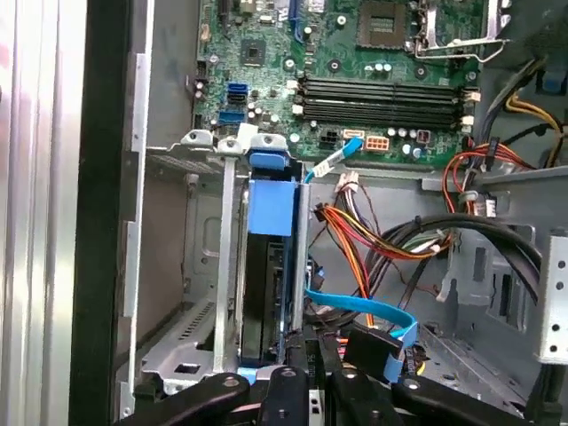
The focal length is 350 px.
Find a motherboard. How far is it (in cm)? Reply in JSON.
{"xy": [322, 73], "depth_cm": 30.9}
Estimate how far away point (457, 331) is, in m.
0.316
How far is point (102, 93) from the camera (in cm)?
15.4
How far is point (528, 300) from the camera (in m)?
0.226
